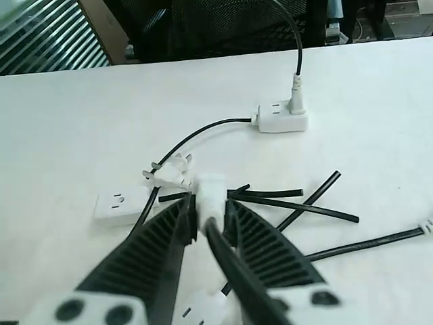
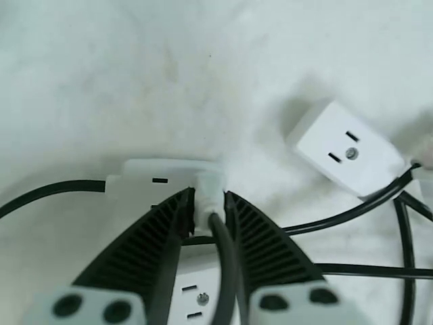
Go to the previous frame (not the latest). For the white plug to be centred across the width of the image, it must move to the right.
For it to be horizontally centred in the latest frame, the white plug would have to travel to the left.
